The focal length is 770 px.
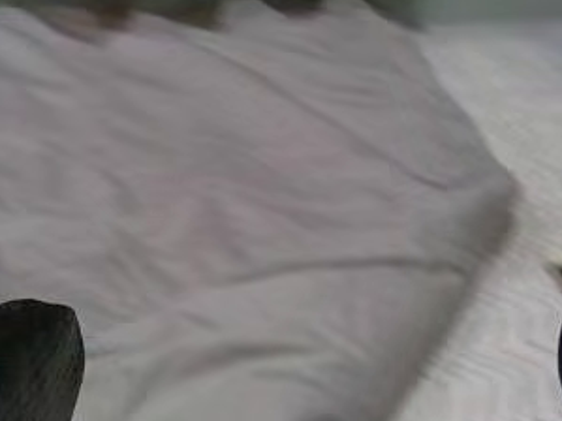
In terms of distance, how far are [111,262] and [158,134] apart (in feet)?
0.78

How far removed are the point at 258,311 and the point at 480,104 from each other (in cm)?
54.7

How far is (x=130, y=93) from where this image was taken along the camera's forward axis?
90.8 centimetres

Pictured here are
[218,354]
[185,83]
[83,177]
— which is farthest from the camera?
[185,83]

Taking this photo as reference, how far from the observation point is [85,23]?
1066mm

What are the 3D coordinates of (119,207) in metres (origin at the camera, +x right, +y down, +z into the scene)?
(-0.149, -0.002, 0.702)

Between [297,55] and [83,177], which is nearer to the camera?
[83,177]

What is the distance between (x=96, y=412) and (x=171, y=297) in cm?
15.4

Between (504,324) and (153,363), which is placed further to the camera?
(504,324)

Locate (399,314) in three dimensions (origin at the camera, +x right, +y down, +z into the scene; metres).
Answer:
(0.080, 0.071, 0.518)

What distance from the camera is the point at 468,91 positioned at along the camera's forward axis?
0.97 meters

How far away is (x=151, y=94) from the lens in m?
0.90

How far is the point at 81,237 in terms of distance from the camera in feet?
2.17

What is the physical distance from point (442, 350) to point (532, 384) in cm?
6.6

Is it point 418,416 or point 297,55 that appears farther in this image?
point 297,55

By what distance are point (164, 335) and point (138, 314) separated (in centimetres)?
7.6

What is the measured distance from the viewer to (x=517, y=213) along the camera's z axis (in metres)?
0.72

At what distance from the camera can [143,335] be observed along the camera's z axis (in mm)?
491

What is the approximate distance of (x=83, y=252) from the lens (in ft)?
2.10

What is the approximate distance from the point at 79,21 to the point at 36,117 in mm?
265

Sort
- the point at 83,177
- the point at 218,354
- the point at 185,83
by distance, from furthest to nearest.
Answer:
1. the point at 185,83
2. the point at 83,177
3. the point at 218,354

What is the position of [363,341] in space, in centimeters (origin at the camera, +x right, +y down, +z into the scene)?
(5.2, 8.3, 48.2)

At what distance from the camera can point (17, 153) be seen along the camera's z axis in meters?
0.79
